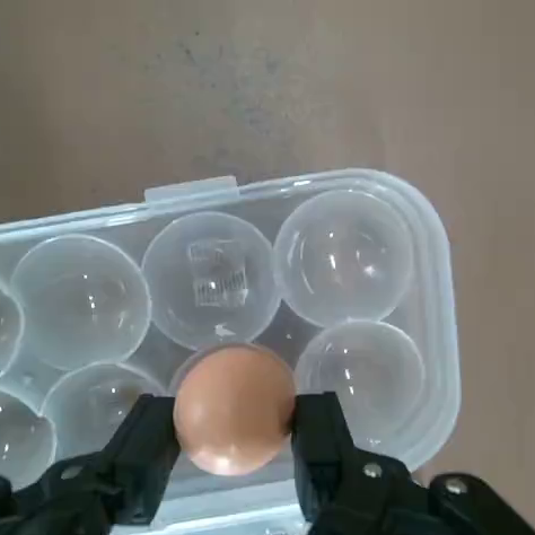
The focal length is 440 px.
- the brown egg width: 1.3 inches
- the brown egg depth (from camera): 4.9 inches
